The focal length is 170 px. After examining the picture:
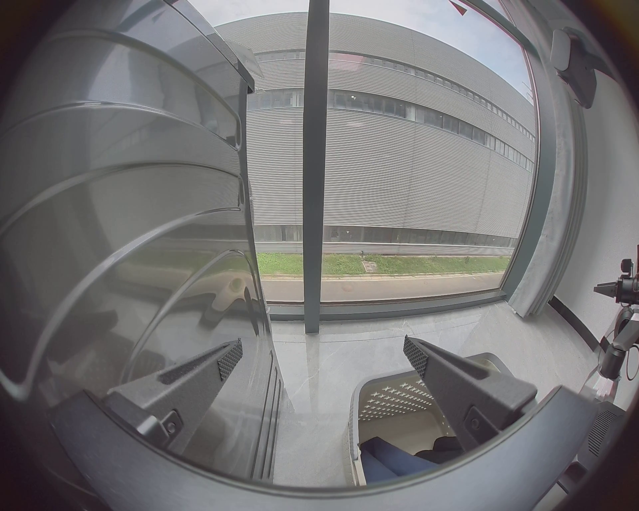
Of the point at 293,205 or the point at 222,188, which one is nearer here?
the point at 222,188

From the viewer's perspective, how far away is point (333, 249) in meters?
0.765

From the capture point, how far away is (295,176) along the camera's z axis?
582 millimetres

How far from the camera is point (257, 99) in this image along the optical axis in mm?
460

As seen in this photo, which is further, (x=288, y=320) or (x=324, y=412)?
(x=288, y=320)

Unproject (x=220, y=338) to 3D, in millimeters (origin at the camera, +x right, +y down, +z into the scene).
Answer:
(-111, 95, 169)

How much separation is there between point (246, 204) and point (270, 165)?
1.328ft

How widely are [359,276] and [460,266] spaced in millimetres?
628

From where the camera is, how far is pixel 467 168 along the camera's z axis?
601mm

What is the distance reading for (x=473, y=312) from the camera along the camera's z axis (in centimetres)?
83.0

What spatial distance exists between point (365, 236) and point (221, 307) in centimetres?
66.2

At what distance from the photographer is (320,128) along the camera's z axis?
425 millimetres

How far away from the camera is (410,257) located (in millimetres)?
797

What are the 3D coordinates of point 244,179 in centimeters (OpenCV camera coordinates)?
(-11.2, -11.4, 23.5)

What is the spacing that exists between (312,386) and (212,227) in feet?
2.071

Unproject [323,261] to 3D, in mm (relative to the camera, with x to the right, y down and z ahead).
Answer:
(23, 32, 791)

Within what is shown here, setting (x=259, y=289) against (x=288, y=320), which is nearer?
(x=259, y=289)

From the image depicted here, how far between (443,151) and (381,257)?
560mm

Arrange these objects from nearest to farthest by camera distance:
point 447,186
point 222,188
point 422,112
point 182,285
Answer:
point 182,285 → point 222,188 → point 422,112 → point 447,186

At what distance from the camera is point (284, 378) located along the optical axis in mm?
557

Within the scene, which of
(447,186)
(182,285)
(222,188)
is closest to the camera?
(182,285)

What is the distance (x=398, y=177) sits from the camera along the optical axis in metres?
0.631

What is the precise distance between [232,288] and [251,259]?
79 millimetres
